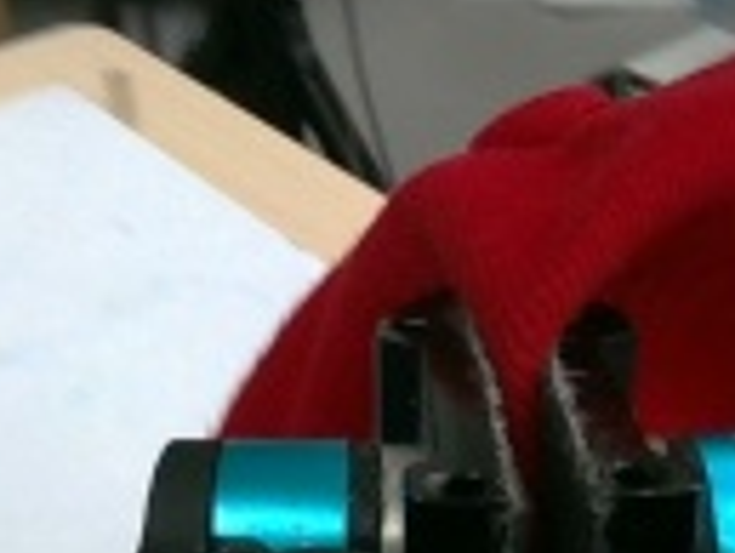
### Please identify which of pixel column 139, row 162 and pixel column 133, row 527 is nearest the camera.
Pixel column 133, row 527 is nearer the lens.

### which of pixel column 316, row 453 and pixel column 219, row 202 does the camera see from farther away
Pixel column 219, row 202, by depth.

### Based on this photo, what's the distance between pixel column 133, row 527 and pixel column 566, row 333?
The distance is about 0.306m.

